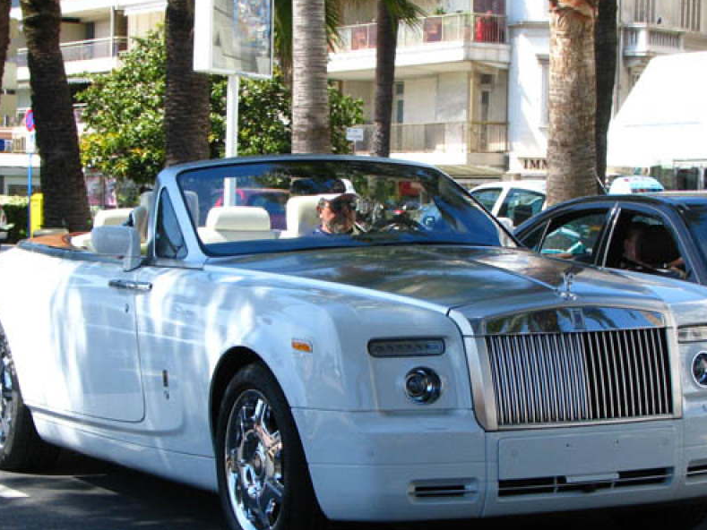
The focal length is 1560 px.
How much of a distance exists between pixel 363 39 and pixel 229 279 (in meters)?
46.1

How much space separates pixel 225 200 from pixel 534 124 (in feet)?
139

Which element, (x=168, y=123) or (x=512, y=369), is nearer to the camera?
(x=512, y=369)

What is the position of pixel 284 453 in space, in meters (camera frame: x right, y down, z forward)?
(-0.27, 0.73, 6.00)

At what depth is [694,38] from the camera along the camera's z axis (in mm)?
50408

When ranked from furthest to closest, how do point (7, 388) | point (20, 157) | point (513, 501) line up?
point (20, 157), point (7, 388), point (513, 501)

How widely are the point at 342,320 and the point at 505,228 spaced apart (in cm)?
236

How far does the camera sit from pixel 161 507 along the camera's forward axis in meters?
7.66

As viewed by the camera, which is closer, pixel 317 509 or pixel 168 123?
pixel 317 509

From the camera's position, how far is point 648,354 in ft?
19.9

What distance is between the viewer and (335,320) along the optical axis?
229 inches

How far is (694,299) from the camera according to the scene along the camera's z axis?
6384 millimetres

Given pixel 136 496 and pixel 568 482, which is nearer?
pixel 568 482

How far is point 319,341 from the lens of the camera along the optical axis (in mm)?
5836

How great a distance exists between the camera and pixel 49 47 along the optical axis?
23.6m

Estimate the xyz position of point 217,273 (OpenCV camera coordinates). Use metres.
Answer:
(-0.59, 0.04, 6.86)

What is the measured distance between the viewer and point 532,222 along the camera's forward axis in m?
9.97

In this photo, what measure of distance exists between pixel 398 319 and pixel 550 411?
0.68 metres

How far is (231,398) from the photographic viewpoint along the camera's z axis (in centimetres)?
641

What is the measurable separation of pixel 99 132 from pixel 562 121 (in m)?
25.5

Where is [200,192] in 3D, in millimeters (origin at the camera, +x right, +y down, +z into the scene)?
(-735, -350, 7544)

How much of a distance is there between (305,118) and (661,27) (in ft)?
108

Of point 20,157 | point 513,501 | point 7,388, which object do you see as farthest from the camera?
point 20,157
